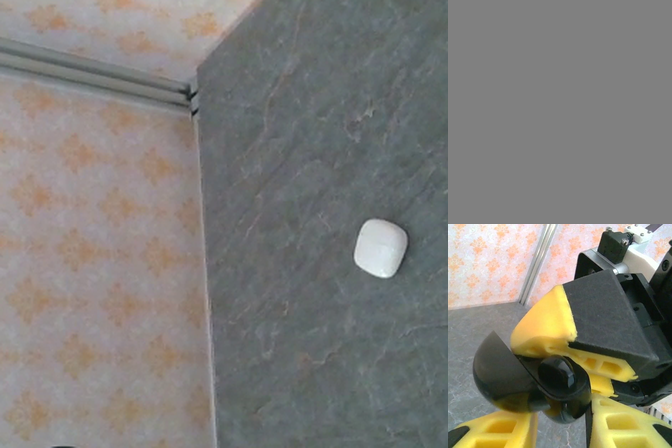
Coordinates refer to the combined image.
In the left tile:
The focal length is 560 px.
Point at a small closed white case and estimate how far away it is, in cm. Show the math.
Pixel: (378, 247)
Endpoints: (370, 274), (390, 221)
Size in pixels = sqrt((390 - 370)^2 + (274 - 221)^2) = 57 px
True size ≈ 4.7 cm
Depth = focal length * true size / size in pixels = 560 * 4.7 / 57 = 46.2 cm
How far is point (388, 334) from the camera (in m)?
0.472
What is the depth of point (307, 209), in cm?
57.5
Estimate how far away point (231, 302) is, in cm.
69.0
